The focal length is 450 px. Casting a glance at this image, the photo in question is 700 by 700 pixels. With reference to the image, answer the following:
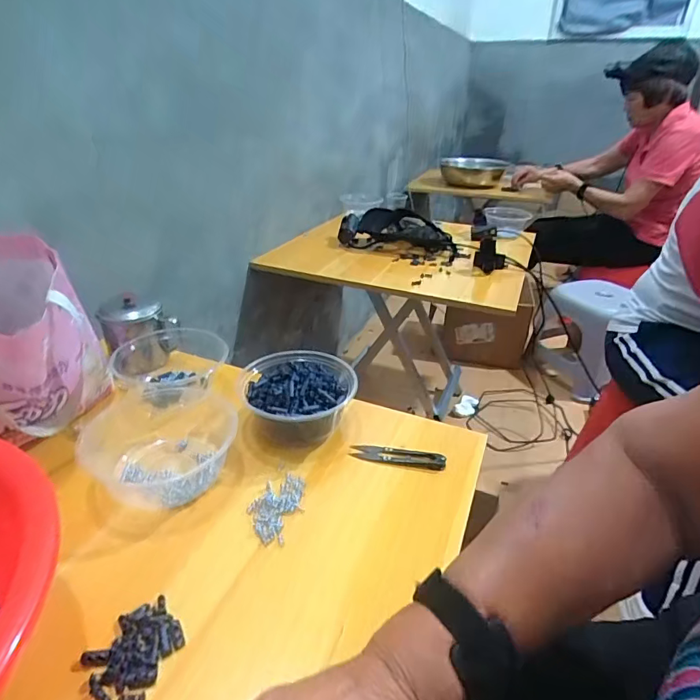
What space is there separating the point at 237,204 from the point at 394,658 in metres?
1.06

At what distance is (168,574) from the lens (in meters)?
0.37

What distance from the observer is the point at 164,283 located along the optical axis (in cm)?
103.6

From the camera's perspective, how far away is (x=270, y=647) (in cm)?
33.4

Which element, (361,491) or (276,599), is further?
(361,491)

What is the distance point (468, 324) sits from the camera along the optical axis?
4.769ft

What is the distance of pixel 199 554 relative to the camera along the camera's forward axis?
385mm

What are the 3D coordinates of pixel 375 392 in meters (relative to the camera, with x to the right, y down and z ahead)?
(0.076, 0.128, 1.371)

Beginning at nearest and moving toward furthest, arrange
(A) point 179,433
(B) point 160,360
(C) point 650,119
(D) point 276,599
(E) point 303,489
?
(D) point 276,599 < (E) point 303,489 < (A) point 179,433 < (B) point 160,360 < (C) point 650,119

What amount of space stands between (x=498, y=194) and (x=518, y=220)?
20.44 inches

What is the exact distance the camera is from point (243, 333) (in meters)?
1.04

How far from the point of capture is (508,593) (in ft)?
0.85

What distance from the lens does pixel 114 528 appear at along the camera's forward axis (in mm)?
404

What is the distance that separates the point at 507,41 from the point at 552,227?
1.827ft

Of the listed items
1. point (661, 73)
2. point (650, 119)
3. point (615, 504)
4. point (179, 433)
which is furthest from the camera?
point (650, 119)

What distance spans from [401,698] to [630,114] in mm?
1576

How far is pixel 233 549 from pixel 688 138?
1.49 metres

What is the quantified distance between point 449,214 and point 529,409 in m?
1.12

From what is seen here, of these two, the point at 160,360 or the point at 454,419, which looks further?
the point at 454,419

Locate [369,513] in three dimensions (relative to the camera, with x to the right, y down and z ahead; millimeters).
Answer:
(19, 156, 433)

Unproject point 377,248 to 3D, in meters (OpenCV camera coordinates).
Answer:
(0.065, -0.243, 1.079)

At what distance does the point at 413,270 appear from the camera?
0.98 metres

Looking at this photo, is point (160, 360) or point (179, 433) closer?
point (179, 433)
